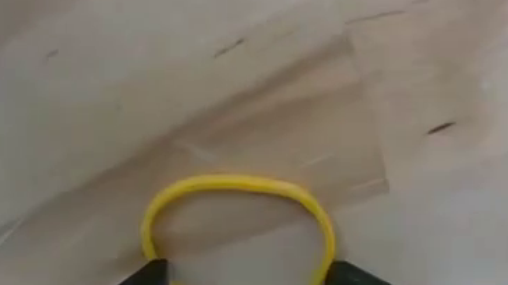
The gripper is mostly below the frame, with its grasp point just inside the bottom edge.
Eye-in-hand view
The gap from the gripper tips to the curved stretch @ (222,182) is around 2.5 centimetres.
